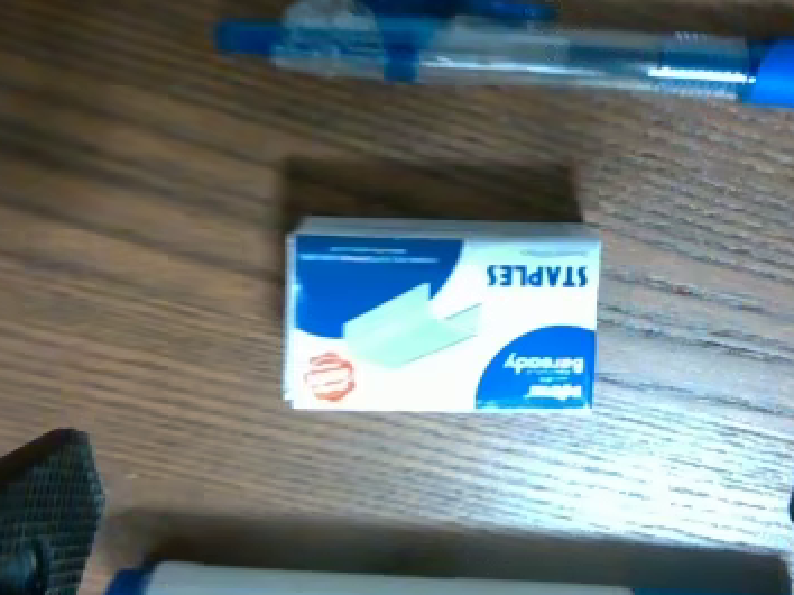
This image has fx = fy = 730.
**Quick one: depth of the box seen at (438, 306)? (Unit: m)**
It's roughly 0.121 meters from the lens.

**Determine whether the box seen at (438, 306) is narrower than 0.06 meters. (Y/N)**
Y

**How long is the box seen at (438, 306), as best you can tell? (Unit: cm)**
My estimate is 5.2 centimeters.

